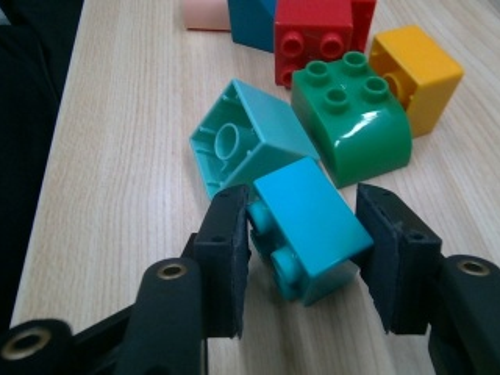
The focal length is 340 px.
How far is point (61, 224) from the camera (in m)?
0.13
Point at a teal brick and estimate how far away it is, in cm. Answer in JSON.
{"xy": [249, 141], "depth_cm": 11.4}
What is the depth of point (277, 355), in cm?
10.1
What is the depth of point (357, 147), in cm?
12.3
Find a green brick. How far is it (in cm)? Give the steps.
Pixel: (350, 121)
Edges: (322, 61), (384, 173)
Size in the image = √((384 - 322)² + (173 - 61)²) = 128 px
Real size ≈ 5.0 cm
Distance = focal length · real size / size in the image = 340 · 5.0 / 128 = 13.3 cm
